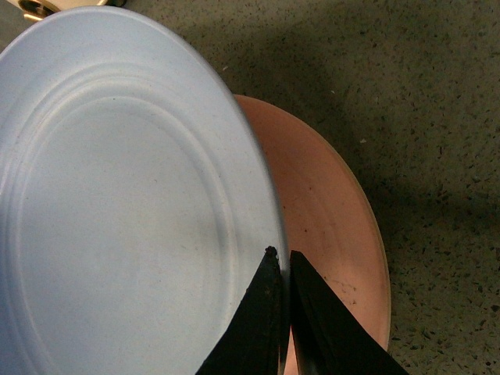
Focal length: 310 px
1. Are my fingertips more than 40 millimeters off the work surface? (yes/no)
Yes.
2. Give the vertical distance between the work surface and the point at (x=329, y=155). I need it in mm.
36 millimeters.
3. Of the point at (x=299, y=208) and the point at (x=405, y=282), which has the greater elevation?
The point at (x=299, y=208).
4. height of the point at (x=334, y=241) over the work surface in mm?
22 millimeters.
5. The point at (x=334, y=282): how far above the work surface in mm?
18 millimeters.
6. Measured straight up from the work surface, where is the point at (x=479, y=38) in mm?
0 millimeters.
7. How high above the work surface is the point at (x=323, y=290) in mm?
95 millimeters.
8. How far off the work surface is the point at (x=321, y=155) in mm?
35 millimeters.
